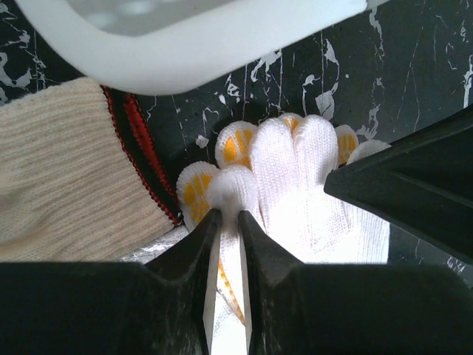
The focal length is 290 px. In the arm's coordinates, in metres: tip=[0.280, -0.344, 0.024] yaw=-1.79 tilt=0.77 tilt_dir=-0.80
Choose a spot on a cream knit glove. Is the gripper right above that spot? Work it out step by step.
Cream knit glove: pixel (76, 203)
Where the gripper would land: (229, 216)
Offset right in the image: about -0.068 m
Offset up in the image: about 0.018 m
Image right, in the arm's axes = (cos(yaw), sin(yaw)) = (cos(-1.79), sin(-1.79)) = (-0.217, -0.976)
Image up, in the arm's axes = (-sin(yaw), cos(yaw)) = (0.976, -0.217)
Move = offset right * image right + offset up * image up = -0.068 * (-0.217, -0.976) + 0.018 * (0.976, -0.217) = (0.032, 0.062) m
New position = tip + move = (0.280, -0.344) + (0.032, 0.062) = (0.312, -0.282) m
Distance to move = sqrt(0.032^2 + 0.062^2) = 0.070 m
Lined up (within 0.02 m)? 0.070 >= 0.02, so no
